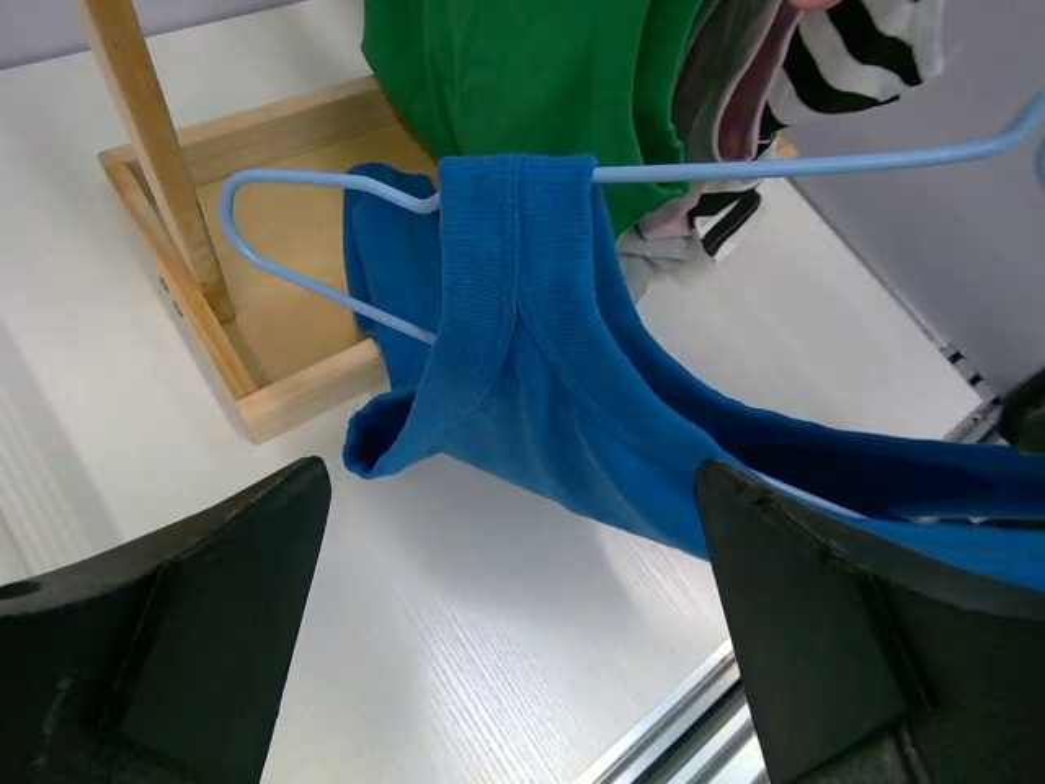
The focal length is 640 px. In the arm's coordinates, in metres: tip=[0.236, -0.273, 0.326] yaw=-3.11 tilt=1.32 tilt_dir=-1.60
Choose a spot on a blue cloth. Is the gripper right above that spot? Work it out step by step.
Blue cloth: at (618, 415)
Going straight down, the gripper lands at: (410, 622)
Error right in the image ≈ 0.042 m
Error up in the image ≈ 0.038 m
Image right, in the arm's axes = (cos(yaw), sin(yaw)) = (cos(-3.11), sin(-3.11)) = (-1.000, -0.032)
Image up, in the arm's axes = (-sin(yaw), cos(yaw)) = (0.032, -1.000)
Move = error right × image right + error up × image up = 0.042 × (-1.000, -0.032) + 0.038 × (0.032, -1.000) = (-0.041, -0.039) m
Goal = tip + move = (0.236, -0.273) + (-0.041, -0.039) = (0.195, -0.312) m
Length of the move = √((-0.041)² + (-0.039)²) = 0.057 m
Lined up (within 0.02 m)? 0.057 ≥ 0.02, so no
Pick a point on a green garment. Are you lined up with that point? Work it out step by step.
Green garment: at (552, 77)
Going straight down, the gripper lands at: (410, 622)
Error right in the image ≈ 0.032 m
Error up in the image ≈ 0.237 m
Image right, in the arm's axes = (cos(yaw), sin(yaw)) = (cos(-3.11), sin(-3.11)) = (-1.000, -0.032)
Image up, in the arm's axes = (-sin(yaw), cos(yaw)) = (0.032, -1.000)
Move = error right × image right + error up × image up = 0.032 × (-1.000, -0.032) + 0.237 × (0.032, -1.000) = (-0.024, -0.238) m
Goal = tip + move = (0.236, -0.273) + (-0.024, -0.238) = (0.212, -0.511) m
Length of the move = √((-0.024)² + (-0.238)²) = 0.239 m
Lined up (within 0.02 m)? 0.239 ≥ 0.02, so no
